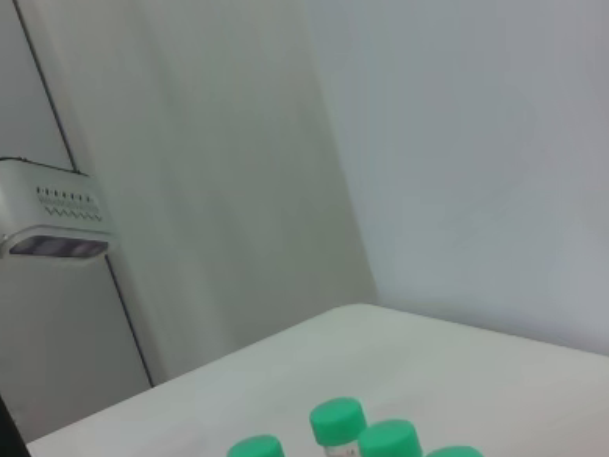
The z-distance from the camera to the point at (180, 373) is 181 cm.
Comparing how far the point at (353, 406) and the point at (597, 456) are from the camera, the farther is the point at (597, 456).
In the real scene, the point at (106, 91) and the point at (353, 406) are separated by 137 cm, point to point.
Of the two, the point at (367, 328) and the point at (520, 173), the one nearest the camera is the point at (520, 173).
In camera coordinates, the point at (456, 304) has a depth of 81 cm.
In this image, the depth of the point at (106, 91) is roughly 163 cm.
